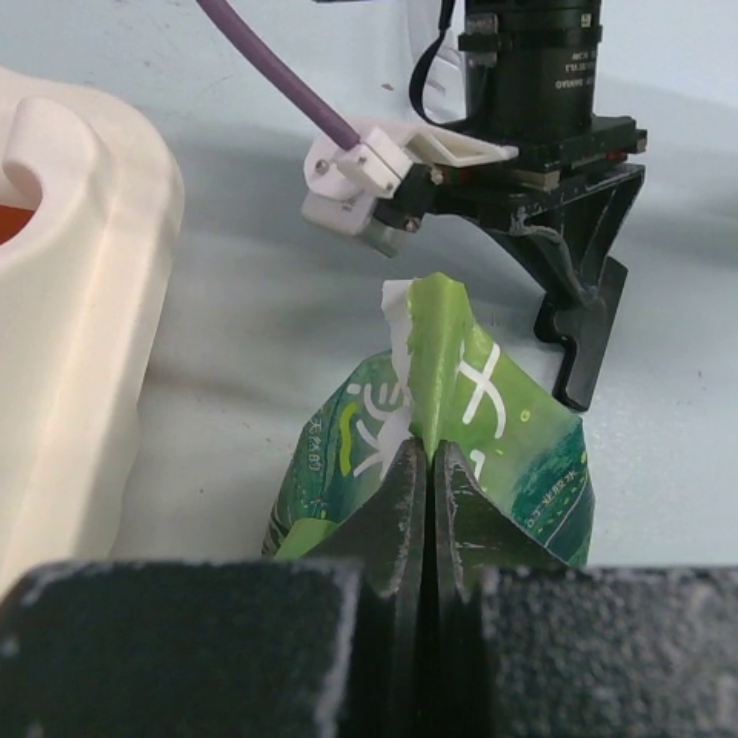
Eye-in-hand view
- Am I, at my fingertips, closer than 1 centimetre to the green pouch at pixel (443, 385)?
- no
